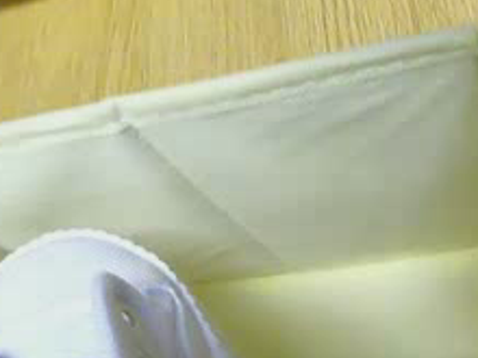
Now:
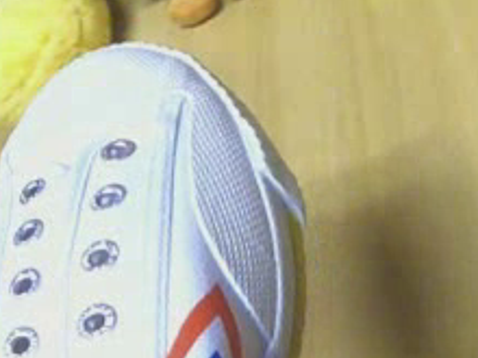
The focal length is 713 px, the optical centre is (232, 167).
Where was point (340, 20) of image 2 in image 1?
out of view
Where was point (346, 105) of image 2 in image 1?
out of view
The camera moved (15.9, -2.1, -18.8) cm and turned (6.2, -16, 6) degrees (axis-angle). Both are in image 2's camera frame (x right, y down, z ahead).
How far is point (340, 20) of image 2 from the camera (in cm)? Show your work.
Same point in image 1: out of view, so can't triangulate
Depth by eye ≈ 50.5 cm
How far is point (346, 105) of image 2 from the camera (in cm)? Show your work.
Same point in image 1: out of view, so can't triangulate
Depth by eye ≈ 46.0 cm
